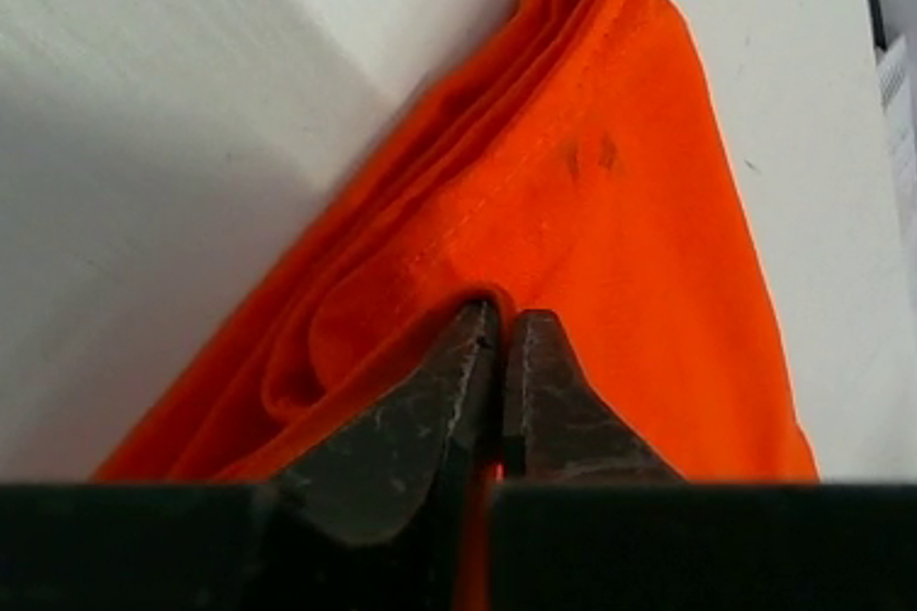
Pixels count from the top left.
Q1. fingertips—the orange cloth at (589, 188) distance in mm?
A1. roughly 61 mm

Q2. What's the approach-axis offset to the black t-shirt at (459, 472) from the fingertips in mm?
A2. not found

